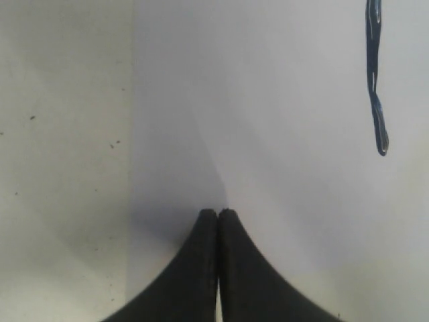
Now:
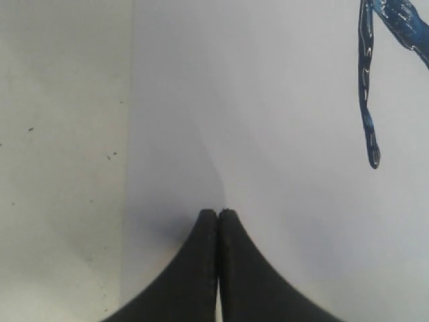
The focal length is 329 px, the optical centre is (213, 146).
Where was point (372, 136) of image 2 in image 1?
[381, 123]
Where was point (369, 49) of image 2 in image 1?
[377, 34]
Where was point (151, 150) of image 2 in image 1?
[155, 139]
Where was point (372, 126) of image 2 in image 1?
[381, 112]
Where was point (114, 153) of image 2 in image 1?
[118, 141]
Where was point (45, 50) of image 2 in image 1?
[44, 36]
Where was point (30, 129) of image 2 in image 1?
[31, 118]
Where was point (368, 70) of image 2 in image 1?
[376, 54]
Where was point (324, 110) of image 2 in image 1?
[331, 96]
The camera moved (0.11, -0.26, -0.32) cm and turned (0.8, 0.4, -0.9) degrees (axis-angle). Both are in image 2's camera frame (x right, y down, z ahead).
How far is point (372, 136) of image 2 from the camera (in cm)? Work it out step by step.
Match in image 1: (381, 123)
Lens distortion: small
Without the rotation = (381, 123) rotated by (-0.8, -0.4, 0.9) degrees = (378, 130)
Parallax in x = 378 − 372 = 6 px, too small to triangulate
Depth by eye ≈ 16.4 cm
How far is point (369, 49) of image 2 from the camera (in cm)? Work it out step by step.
Match in image 1: (377, 34)
Lens distortion: small
Without the rotation = (377, 34) rotated by (-0.8, -0.4, 0.9) degrees = (375, 42)
Parallax in y = 42 − 49 = -7 px, too small to triangulate
Depth by eye ≈ 15.7 cm
